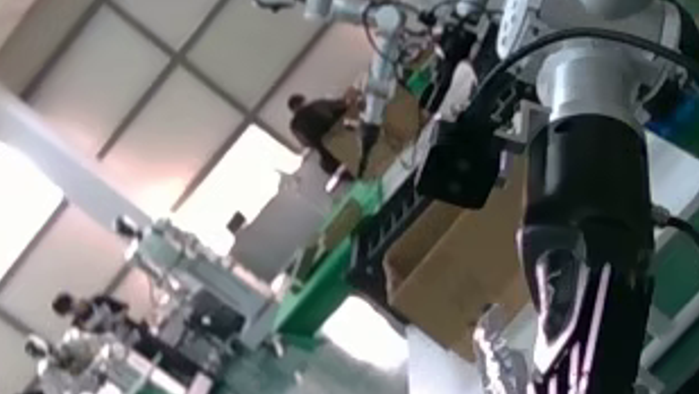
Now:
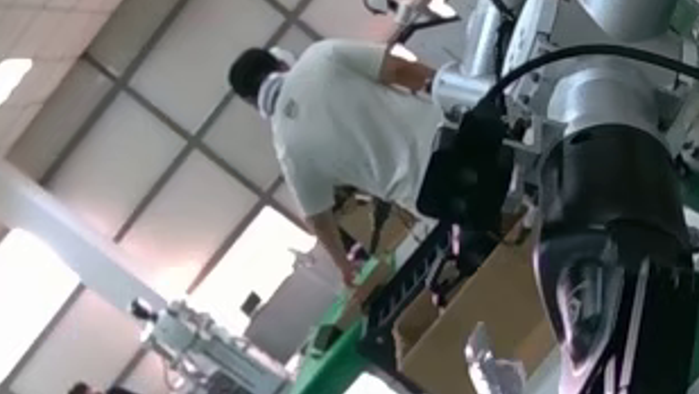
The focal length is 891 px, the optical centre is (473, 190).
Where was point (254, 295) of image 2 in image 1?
[239, 214]
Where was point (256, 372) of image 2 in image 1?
[241, 291]
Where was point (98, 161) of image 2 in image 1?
[80, 76]
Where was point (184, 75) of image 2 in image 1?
out of view
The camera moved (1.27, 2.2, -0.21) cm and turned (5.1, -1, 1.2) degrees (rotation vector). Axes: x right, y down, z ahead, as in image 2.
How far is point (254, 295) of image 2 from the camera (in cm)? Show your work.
Same point in image 1: (239, 214)
Lens distortion: small
Without the rotation = (239, 214) rotated by (-5.1, 1, -1.2) degrees = (255, 298)
Disparity in y = 298 - 295 = 3 px, too small to triangulate
Estimated depth ≈ 715.9 cm
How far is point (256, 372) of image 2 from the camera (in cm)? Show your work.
Same point in image 1: (241, 291)
Lens distortion: small
Without the rotation = (241, 291) rotated by (-5.1, 1, -1.2) degrees = (257, 376)
Disparity in y = 376 - 372 = 4 px, too small to triangulate
Estimated depth ≈ 629.0 cm
